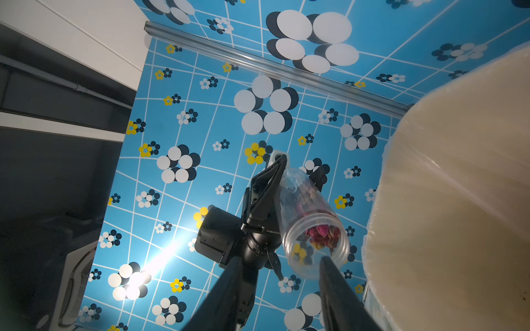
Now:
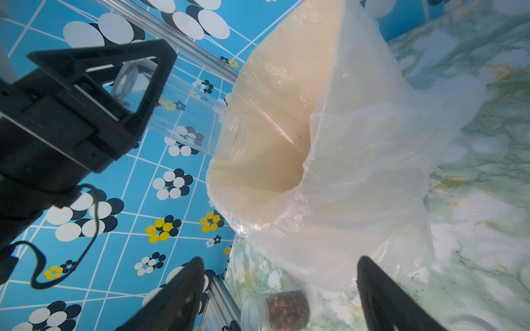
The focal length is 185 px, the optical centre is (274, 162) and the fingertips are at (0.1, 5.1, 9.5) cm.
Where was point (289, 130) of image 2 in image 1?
[497, 199]
